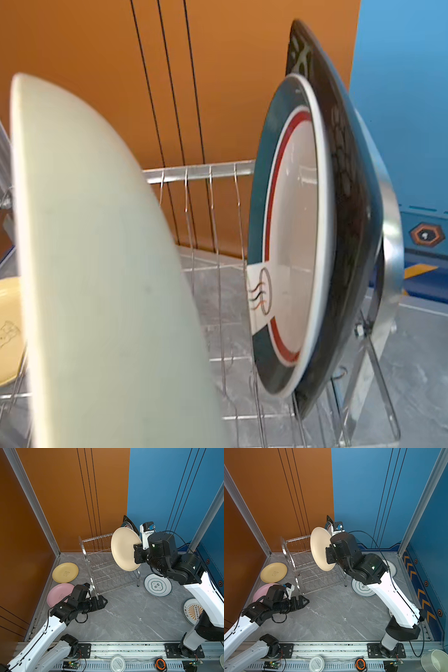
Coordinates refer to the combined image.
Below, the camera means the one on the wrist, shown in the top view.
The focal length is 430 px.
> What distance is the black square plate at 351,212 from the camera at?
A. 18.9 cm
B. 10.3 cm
A
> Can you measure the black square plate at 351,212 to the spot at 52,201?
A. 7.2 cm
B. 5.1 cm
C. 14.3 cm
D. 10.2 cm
C
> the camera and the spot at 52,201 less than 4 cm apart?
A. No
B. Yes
A
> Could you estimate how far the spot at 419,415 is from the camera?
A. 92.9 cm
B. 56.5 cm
B
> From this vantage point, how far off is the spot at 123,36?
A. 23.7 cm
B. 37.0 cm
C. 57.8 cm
C
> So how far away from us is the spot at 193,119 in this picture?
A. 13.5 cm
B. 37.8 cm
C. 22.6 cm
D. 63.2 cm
D
